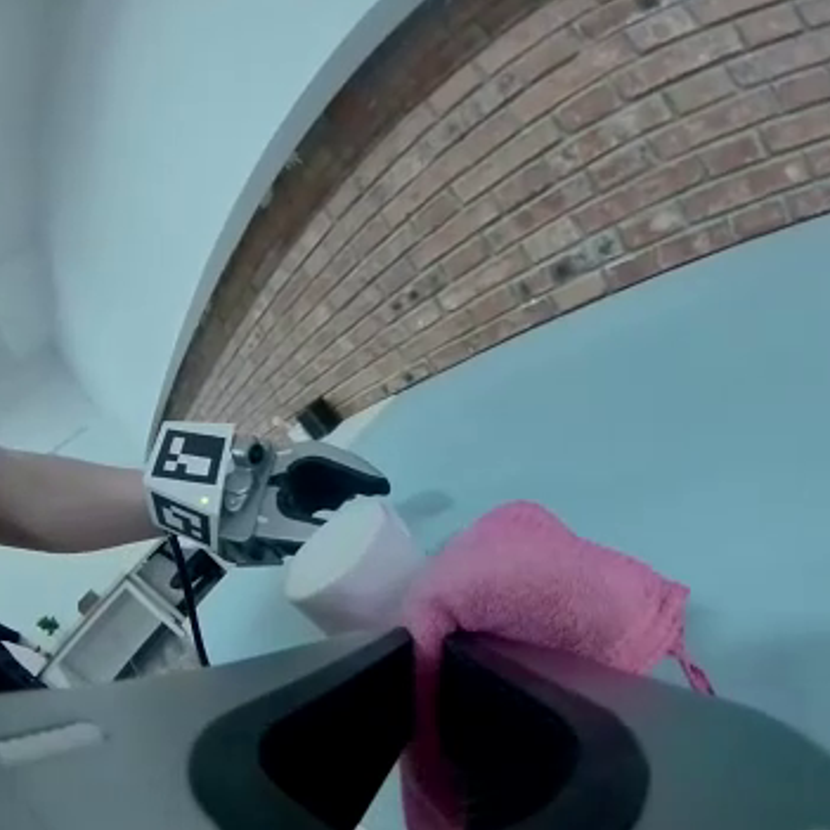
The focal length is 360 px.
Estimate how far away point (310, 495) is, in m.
0.336
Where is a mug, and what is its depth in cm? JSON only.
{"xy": [358, 568], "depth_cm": 19.3}
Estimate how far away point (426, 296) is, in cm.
77.7
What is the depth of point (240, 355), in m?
1.258
